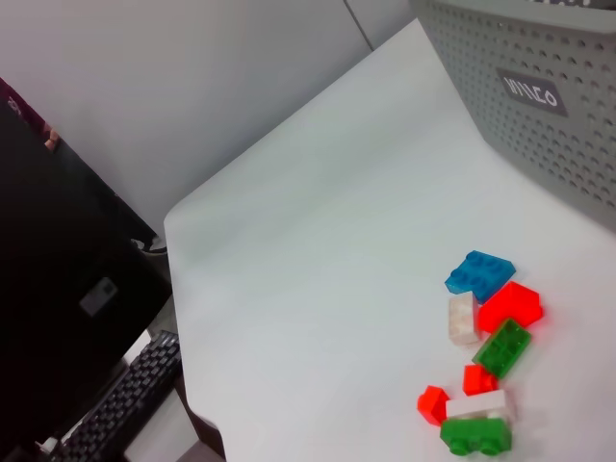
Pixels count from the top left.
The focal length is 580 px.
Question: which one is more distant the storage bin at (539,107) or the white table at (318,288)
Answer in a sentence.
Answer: Of the storage bin at (539,107) and the white table at (318,288), the more distant from the viewpoint is the white table.

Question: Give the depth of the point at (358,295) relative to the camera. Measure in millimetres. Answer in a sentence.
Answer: In this image, the depth of the point at (358,295) is roughly 443 mm.

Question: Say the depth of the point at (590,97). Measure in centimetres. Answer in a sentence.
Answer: Along the camera's viewing axis, the point at (590,97) is 26.1 cm out.

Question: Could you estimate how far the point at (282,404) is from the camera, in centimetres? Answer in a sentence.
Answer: Relative to the camera, the point at (282,404) sits at a depth of 40.7 cm.

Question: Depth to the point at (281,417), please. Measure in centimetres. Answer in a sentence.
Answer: The point at (281,417) is at a depth of 39.9 cm.

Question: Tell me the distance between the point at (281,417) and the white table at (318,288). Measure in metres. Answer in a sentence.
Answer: The distance from the point at (281,417) to the white table at (318,288) is 0.116 m.

